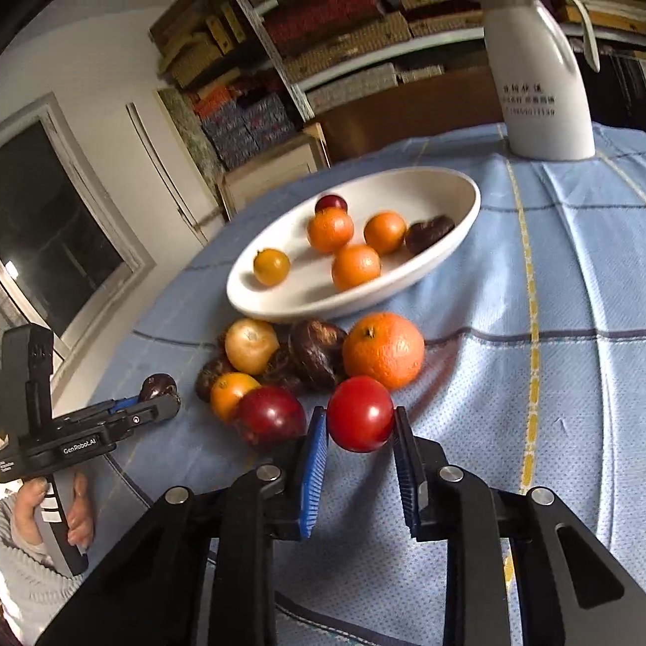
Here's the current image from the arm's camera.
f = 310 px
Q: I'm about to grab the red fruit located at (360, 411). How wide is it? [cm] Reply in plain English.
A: I'd put it at 2.6cm.
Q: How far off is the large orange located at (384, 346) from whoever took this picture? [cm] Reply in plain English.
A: I'd estimate 15.3cm.
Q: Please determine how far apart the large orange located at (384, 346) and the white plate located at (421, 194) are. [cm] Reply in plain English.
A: Straight line: 23.8cm.
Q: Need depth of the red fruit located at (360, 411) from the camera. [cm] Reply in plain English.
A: It's about 11.3cm away.
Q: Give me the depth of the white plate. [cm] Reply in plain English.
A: 31.3cm or so.
